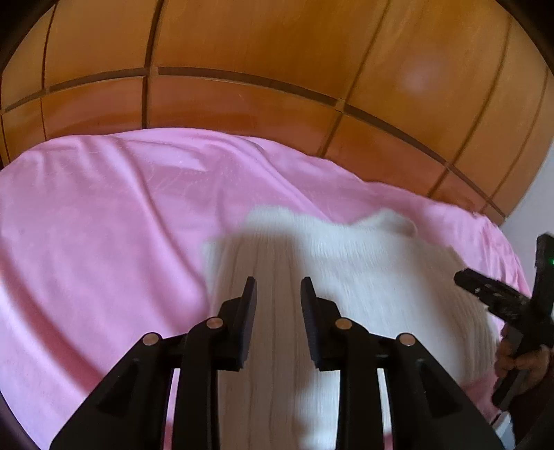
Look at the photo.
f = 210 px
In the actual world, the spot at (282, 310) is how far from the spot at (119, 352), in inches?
6.3 in.
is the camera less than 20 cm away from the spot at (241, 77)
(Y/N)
N.
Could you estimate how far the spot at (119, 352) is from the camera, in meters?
0.125 m.
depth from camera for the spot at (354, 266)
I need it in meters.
0.234 m.
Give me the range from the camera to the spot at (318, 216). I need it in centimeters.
30.3 cm.
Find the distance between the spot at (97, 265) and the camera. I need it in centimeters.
16.6 cm.
